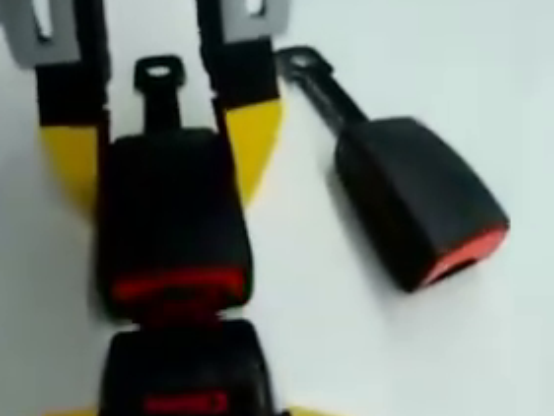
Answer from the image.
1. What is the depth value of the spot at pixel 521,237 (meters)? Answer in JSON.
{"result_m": 0.197}
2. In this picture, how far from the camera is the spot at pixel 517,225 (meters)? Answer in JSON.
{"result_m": 0.201}
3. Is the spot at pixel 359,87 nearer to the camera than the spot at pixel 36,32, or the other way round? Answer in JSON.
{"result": "spot at pixel 36,32"}
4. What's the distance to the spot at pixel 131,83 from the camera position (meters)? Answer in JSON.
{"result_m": 0.222}
